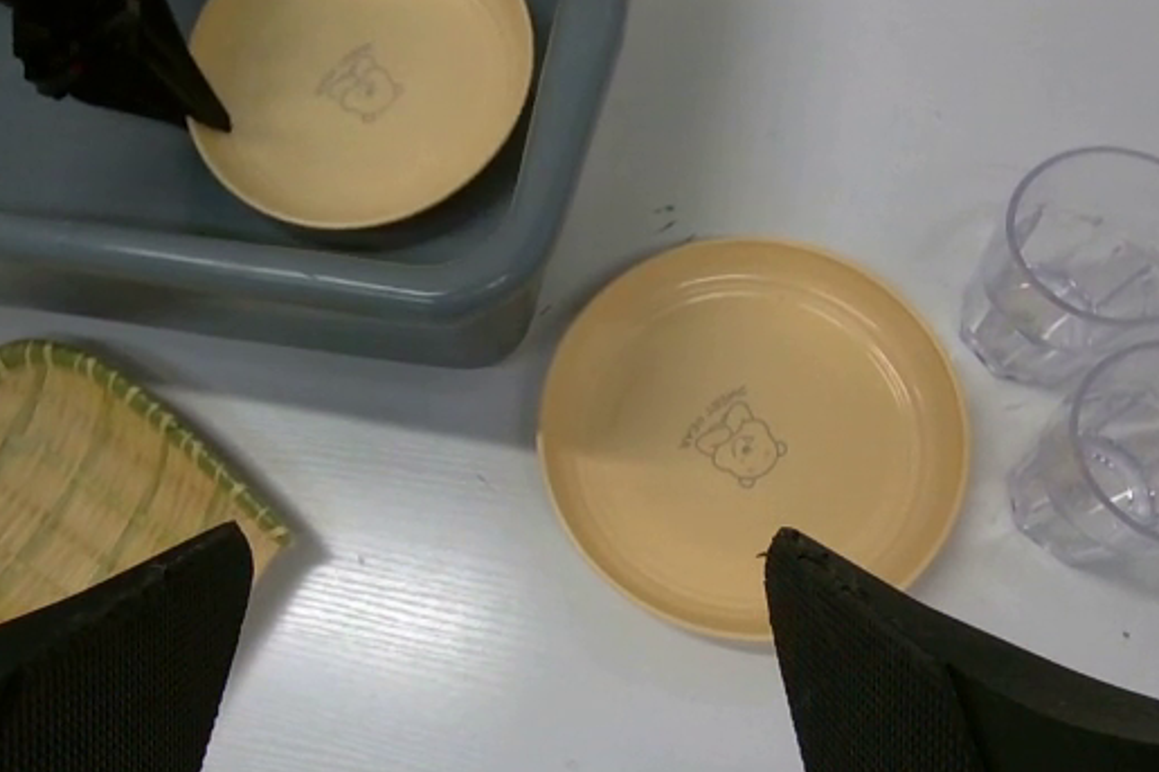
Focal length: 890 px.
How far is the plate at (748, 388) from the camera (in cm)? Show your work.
Actual span ≈ 19.9 cm
Edge pixels: (556, 509), (945, 356)
Span in the image = √((945 − 556)² + (509 − 356)²) = 418 px
Distance = focal length × actual span ÷ span in the image = 890 × 19.9 ÷ 418 = 42.4 cm
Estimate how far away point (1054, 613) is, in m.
0.396
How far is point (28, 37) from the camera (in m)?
0.436
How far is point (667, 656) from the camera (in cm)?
41.0
